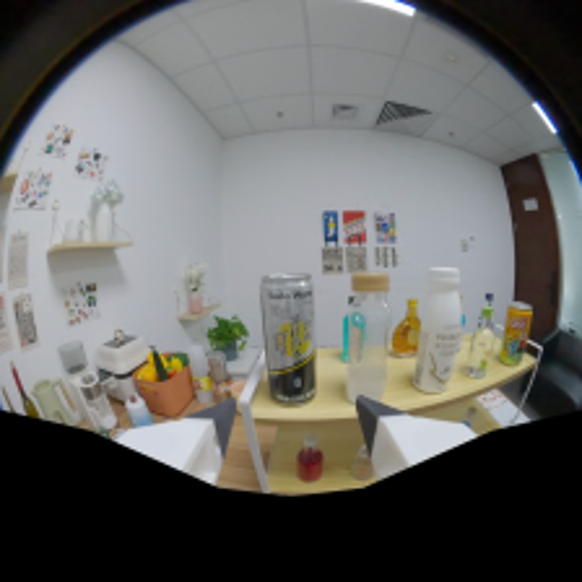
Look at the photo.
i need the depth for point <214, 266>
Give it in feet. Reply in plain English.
Around 6.3 ft.
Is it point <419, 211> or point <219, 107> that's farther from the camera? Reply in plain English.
Point <419, 211> is the more distant one.
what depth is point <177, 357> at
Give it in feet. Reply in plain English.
I'd say 2.4 ft.
